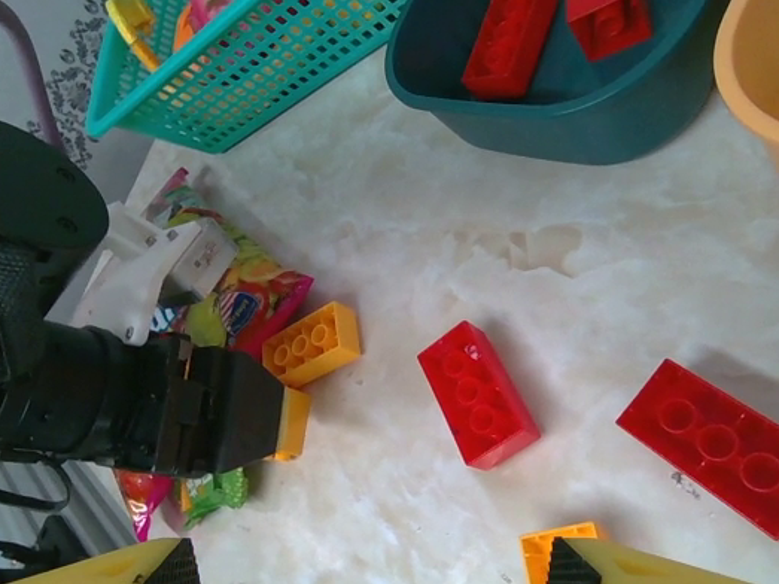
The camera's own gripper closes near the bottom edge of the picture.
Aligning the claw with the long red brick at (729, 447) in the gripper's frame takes 12.4 cm right and 4.7 cm down.
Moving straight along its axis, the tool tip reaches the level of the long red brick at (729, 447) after 9.8 cm.
